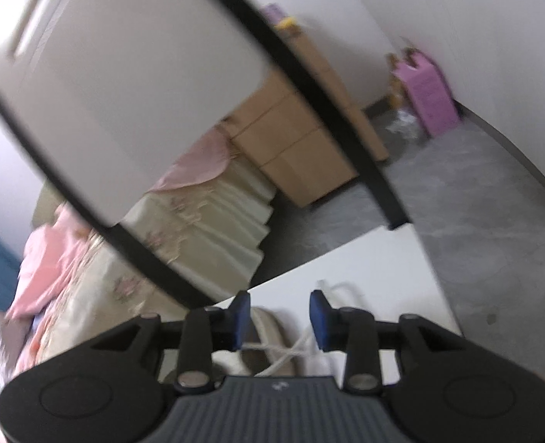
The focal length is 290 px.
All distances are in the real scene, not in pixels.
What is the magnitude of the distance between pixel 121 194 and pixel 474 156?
0.921 metres

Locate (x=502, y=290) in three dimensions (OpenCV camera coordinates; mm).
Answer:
(492, 144, 458)

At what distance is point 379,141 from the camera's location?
90.8cm

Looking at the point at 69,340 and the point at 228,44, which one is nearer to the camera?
the point at 228,44

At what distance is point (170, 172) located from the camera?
795 millimetres

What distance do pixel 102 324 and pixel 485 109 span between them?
41.62 inches

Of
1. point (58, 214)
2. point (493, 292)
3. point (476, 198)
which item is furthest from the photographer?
point (58, 214)

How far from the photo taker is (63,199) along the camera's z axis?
320 millimetres

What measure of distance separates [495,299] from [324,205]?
0.726 metres

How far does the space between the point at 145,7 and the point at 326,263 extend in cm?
31.8

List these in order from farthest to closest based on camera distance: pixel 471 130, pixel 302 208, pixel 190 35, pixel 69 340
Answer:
pixel 302 208 → pixel 471 130 → pixel 69 340 → pixel 190 35

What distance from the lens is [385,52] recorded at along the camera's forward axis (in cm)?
106.0

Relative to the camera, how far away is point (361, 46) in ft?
3.475

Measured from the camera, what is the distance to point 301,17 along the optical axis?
1.001m

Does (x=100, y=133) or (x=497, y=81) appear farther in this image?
(x=497, y=81)

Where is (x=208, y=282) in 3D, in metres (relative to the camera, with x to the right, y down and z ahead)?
(-0.151, 0.145, 0.661)

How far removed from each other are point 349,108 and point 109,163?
0.757m

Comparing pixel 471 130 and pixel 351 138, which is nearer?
pixel 351 138

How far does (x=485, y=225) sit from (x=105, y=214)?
2.597 feet

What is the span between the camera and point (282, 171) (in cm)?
100.9

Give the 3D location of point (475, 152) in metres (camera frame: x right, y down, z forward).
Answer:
(0.640, -0.224, 0.723)

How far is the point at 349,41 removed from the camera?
1.053 meters

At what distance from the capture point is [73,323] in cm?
41.6
